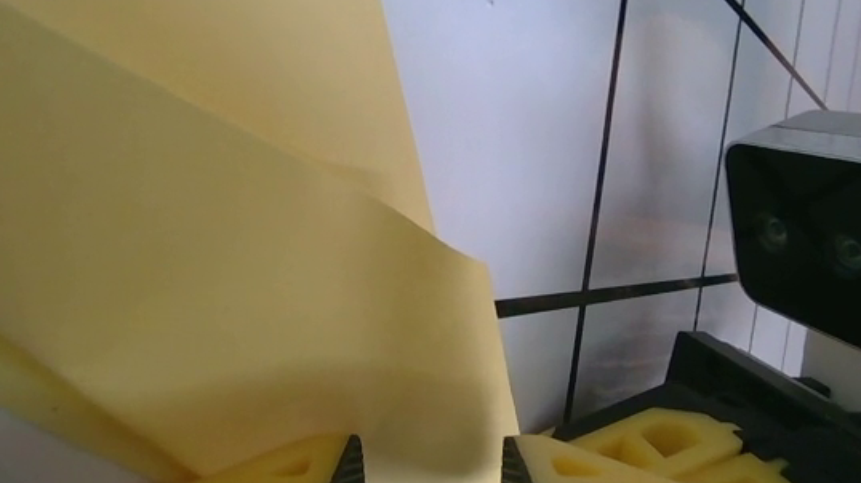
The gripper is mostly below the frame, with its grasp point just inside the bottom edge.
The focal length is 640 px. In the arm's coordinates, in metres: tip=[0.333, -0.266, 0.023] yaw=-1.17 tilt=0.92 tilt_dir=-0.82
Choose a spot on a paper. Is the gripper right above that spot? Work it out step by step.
Paper: pixel (154, 165)
Going straight down, the gripper lands at: (380, 440)
Offset right in the picture ≈ -0.033 m
Offset up in the picture ≈ 0.045 m
Picture right, in the arm's axes = (cos(yaw), sin(yaw)) = (cos(-1.17), sin(-1.17)) = (0.390, -0.921)
Picture up, in the arm's axes = (-sin(yaw), cos(yaw)) = (0.921, 0.390)
Move = offset right * picture right + offset up * picture up = -0.033 * (0.390, -0.921) + 0.045 * (0.921, 0.390) = (0.029, 0.048) m
New position = tip + move = (0.333, -0.266) + (0.029, 0.048) = (0.362, -0.218) m
Length of the move = sqrt(0.029^2 + 0.048^2) = 0.056 m
Lined up (within 0.02 m)? 0.056 >= 0.02, so no
